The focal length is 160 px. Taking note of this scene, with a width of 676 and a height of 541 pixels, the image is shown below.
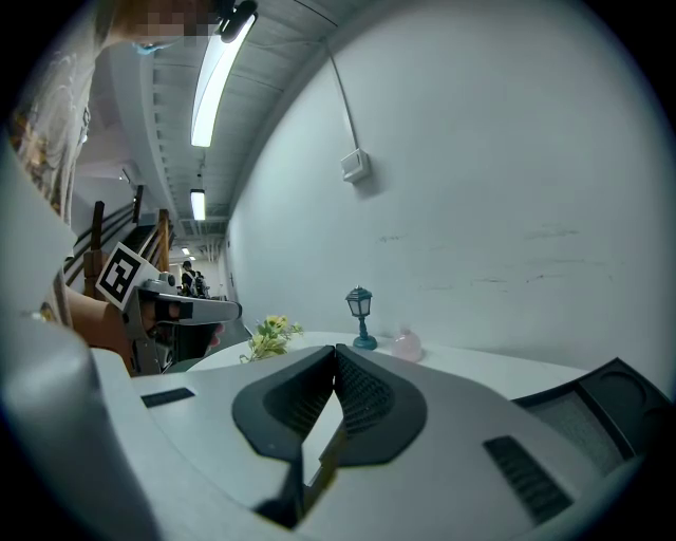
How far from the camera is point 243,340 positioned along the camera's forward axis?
81.09 inches

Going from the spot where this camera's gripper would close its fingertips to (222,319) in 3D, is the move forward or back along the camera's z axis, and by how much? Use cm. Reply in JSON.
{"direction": "forward", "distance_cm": 6.2}

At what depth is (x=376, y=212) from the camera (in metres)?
0.485

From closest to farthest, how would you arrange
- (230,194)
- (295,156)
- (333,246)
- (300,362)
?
(300,362)
(333,246)
(295,156)
(230,194)

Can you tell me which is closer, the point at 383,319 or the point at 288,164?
the point at 383,319

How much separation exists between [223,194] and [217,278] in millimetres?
2215

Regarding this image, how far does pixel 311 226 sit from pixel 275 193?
1.766 feet

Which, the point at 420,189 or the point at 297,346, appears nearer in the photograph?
the point at 420,189

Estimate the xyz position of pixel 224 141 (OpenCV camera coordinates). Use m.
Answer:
(-1.365, -1.474, 1.324)

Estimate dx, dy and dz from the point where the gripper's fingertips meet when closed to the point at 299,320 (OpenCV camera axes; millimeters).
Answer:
(-245, 285, 825)

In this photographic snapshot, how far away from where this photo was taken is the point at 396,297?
465 millimetres

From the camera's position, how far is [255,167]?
4.554 ft

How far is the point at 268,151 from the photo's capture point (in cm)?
109.7

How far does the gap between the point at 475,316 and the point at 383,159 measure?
517mm

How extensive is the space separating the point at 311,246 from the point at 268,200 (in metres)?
0.686

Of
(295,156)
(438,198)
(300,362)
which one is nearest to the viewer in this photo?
(300,362)

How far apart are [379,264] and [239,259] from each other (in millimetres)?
2364

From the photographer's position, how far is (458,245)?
0.329 metres

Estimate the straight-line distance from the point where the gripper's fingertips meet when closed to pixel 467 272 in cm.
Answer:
37.8

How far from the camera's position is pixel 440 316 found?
373 millimetres

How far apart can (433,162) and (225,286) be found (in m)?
4.537

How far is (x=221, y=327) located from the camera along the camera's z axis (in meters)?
0.184

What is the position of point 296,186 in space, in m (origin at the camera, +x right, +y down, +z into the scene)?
(-0.245, -0.442, 0.810)

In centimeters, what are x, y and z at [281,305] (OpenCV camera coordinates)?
(-43.3, 29.4, 110.7)

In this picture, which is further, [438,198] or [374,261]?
[374,261]

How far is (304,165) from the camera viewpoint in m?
0.741

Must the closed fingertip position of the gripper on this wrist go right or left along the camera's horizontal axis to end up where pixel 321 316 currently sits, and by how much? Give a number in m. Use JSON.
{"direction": "left", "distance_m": 0.085}
